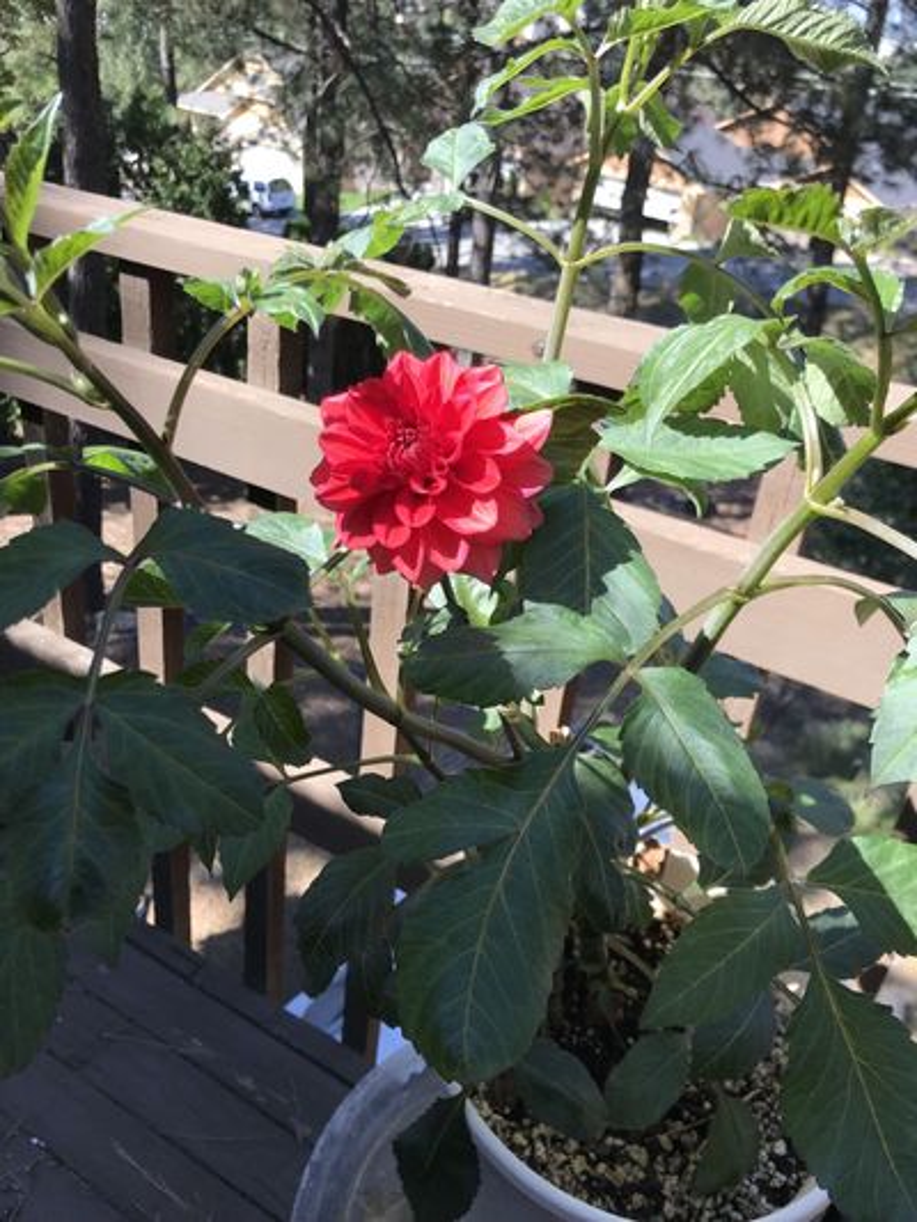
The railing post seen at (267, 670) is how far from the camera in feet? Digits only.

6

